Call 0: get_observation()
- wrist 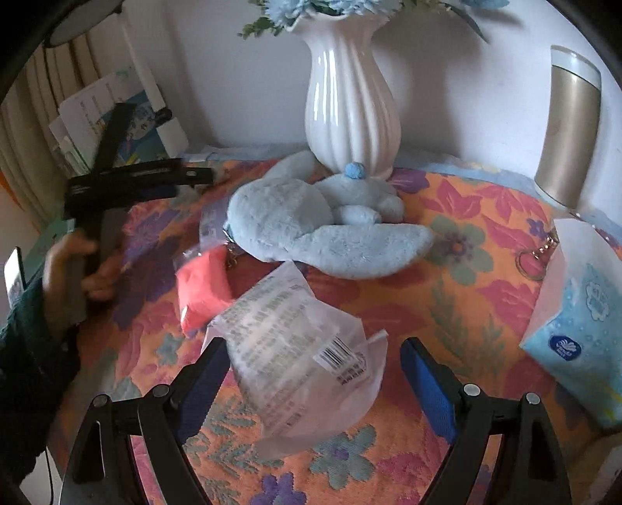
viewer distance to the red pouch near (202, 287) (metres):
0.14
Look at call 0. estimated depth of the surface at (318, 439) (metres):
0.09
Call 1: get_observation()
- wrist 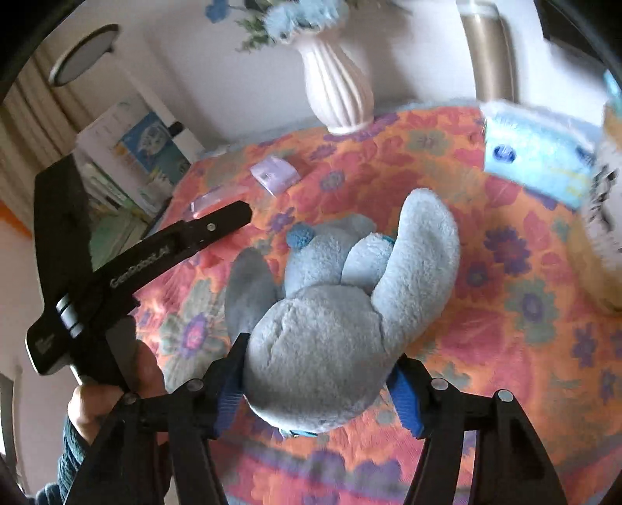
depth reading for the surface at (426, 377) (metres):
0.08
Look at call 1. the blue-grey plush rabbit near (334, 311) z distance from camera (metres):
0.09
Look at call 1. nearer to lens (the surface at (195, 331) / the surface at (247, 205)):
surface at (247, 205)
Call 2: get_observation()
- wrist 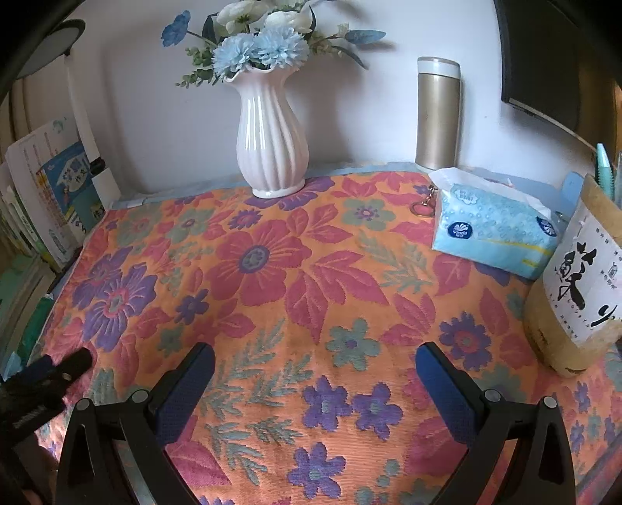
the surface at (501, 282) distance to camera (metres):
0.16
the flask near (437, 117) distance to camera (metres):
0.26
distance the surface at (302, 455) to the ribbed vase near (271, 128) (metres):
0.30
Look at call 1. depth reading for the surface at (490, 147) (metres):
0.14
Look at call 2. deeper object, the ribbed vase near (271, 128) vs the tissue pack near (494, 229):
ribbed vase
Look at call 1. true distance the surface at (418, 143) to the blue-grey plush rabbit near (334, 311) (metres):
0.25
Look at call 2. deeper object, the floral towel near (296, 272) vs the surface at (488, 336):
floral towel near (296, 272)
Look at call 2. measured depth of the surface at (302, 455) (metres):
0.10
